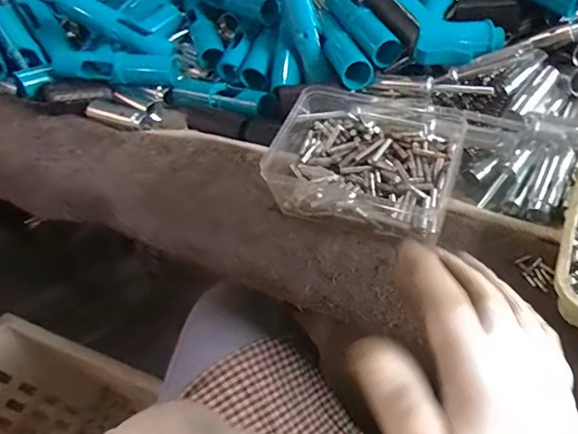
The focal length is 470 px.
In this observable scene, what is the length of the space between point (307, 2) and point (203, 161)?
18.8 centimetres

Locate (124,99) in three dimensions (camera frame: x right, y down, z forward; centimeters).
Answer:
(-17.6, -13.0, 55.3)

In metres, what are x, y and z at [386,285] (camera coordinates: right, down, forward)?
(0.075, 0.053, 0.352)

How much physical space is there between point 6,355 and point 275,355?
0.470m

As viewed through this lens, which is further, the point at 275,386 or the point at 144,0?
the point at 144,0

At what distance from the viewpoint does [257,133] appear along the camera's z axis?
0.462 meters

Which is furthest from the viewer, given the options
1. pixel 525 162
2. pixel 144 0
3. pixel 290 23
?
pixel 144 0

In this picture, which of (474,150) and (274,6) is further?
(274,6)

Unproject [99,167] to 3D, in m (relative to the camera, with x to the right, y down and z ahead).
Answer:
(-0.179, -0.048, 0.490)

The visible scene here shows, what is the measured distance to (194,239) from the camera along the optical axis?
0.438 m

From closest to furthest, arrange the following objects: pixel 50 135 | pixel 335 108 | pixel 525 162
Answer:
pixel 525 162
pixel 335 108
pixel 50 135

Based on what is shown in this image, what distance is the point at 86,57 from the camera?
1.760ft

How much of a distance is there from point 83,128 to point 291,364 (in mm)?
335

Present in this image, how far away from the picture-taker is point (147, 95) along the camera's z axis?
1.797ft

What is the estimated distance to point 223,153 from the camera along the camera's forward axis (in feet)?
1.499

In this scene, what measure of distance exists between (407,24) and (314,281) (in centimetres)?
25.1

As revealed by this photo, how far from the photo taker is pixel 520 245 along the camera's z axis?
1.085 ft

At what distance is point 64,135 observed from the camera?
0.522 m

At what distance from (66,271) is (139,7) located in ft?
2.421

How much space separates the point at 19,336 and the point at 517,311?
0.760 meters

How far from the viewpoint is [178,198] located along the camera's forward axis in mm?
445

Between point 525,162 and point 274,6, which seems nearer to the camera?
point 525,162

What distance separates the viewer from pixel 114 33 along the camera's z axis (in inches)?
22.16
